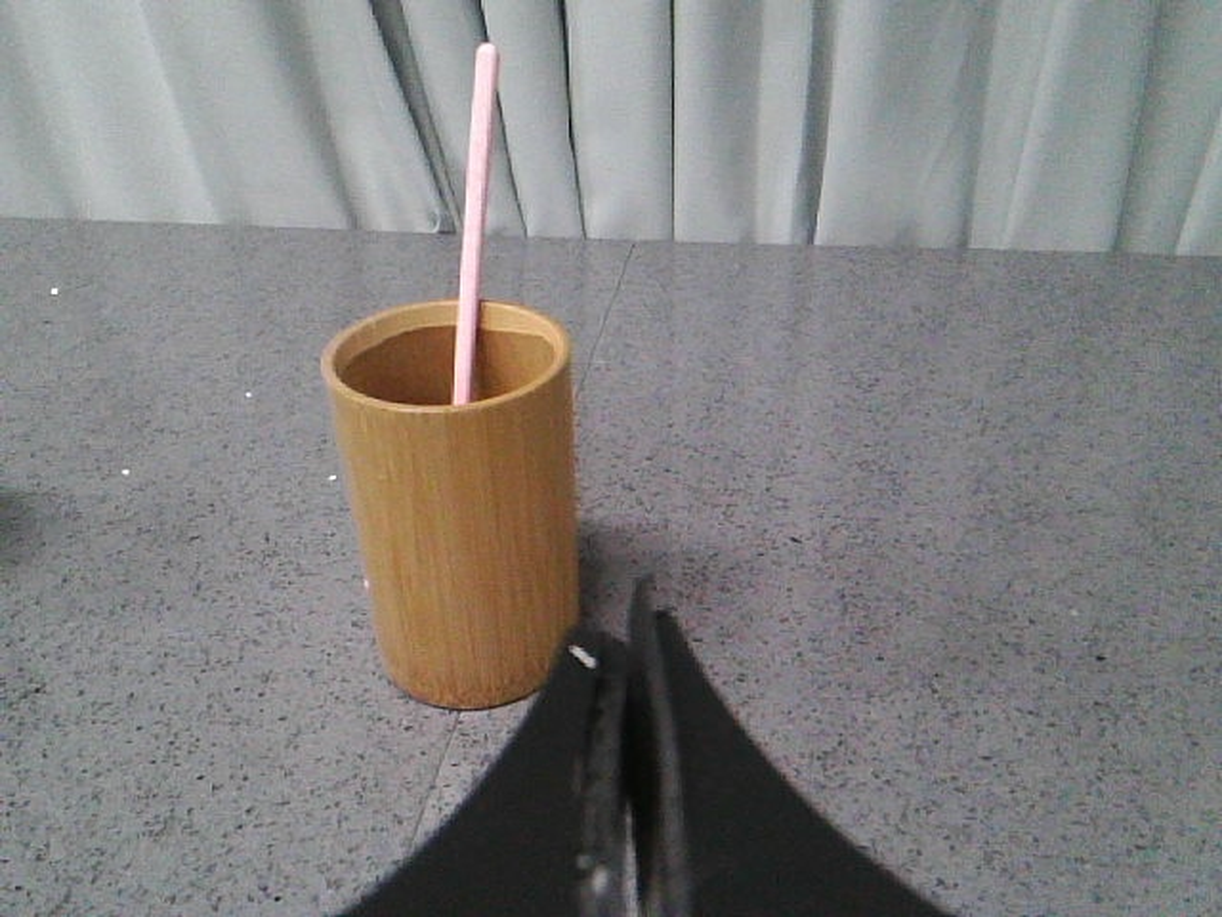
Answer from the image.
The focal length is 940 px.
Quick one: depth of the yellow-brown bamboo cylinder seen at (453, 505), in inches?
11.6 inches or so.
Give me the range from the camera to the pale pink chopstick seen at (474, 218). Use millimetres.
It's 324 millimetres away.
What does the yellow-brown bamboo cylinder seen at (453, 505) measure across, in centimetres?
Something like 7.5 centimetres.
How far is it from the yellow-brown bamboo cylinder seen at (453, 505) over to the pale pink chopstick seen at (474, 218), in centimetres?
About 10.1 centimetres apart.
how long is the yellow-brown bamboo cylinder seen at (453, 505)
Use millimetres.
I'd say 148 millimetres.
